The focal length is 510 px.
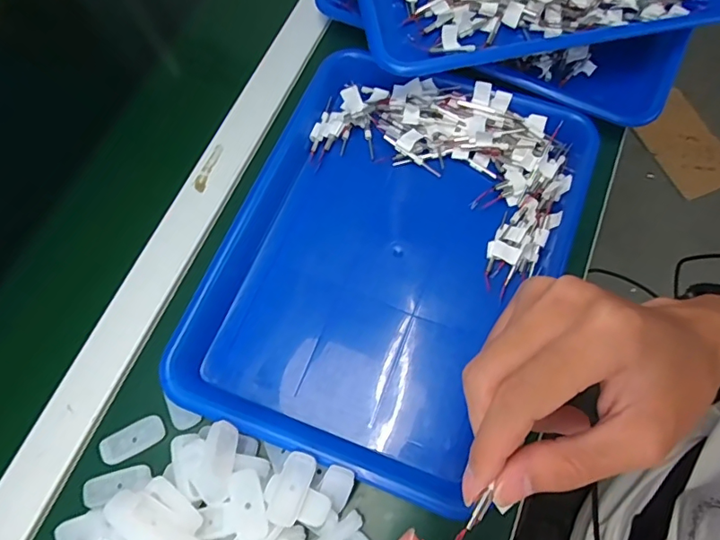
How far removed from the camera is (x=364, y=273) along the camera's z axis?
0.399 m

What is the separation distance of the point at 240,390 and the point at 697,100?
1.108 metres

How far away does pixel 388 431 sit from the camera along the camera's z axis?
0.353 m

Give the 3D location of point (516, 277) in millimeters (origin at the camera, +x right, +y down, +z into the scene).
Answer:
(121, 6, 387)

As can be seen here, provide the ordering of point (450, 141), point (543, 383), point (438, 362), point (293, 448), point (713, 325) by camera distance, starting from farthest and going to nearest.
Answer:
point (450, 141)
point (438, 362)
point (293, 448)
point (713, 325)
point (543, 383)

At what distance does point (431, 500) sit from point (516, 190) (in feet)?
0.789

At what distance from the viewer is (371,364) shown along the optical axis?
37.3 cm

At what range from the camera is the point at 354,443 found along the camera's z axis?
352 millimetres

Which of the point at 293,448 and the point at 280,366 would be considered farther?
the point at 280,366

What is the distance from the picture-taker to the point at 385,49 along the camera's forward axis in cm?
40.3

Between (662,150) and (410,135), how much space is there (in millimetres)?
883

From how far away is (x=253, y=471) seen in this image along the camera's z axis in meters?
0.325

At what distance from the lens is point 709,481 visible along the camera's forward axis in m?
0.365

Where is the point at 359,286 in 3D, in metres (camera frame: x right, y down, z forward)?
(0.000, 0.013, 0.396)

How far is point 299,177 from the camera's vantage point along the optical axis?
0.432 m

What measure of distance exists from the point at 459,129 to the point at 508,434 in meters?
0.293

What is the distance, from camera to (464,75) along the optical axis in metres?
0.428

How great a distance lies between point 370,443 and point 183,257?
0.679ft

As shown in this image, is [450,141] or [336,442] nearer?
[336,442]

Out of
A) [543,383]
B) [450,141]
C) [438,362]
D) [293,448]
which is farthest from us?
[450,141]

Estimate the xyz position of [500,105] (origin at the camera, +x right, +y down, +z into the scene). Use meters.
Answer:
(0.117, -0.136, 0.418)

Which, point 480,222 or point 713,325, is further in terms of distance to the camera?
point 480,222

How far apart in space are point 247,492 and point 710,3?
511mm
